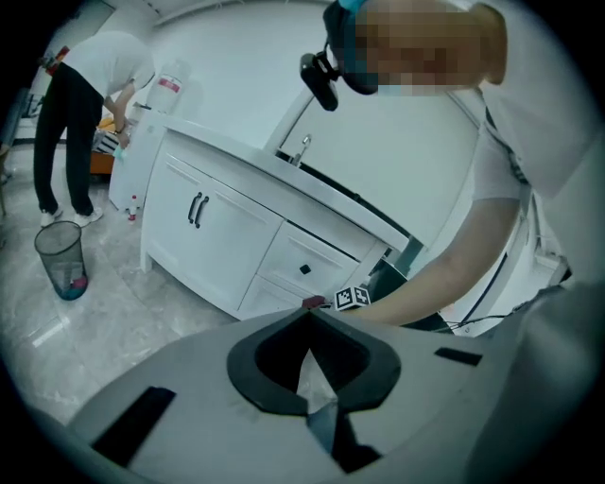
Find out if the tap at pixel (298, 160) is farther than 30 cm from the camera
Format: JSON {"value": true}
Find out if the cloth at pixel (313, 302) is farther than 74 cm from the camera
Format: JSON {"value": false}
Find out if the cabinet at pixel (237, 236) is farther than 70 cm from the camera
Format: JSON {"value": false}
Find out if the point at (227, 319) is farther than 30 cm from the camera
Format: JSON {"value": true}
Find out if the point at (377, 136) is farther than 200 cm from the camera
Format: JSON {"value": false}
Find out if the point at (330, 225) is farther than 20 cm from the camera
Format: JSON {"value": true}
